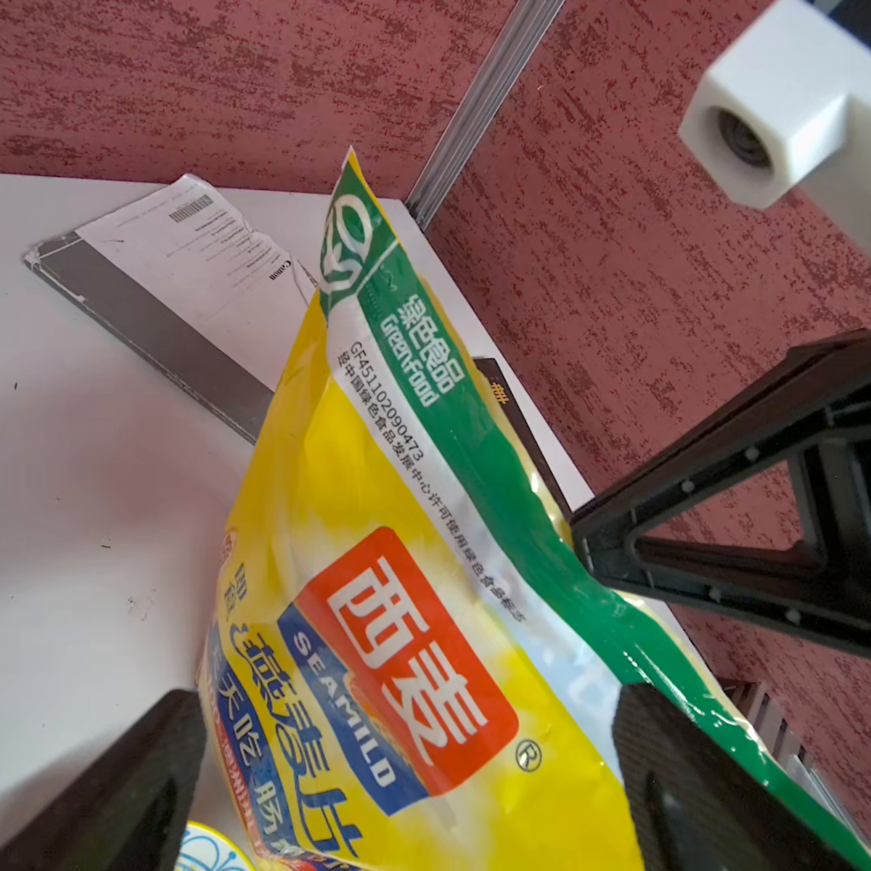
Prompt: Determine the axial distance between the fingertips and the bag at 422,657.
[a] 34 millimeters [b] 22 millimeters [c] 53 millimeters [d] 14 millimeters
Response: a

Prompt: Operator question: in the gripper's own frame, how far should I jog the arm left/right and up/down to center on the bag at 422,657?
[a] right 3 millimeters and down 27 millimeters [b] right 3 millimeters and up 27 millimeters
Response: a

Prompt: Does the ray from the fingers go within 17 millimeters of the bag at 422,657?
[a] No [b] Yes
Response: a

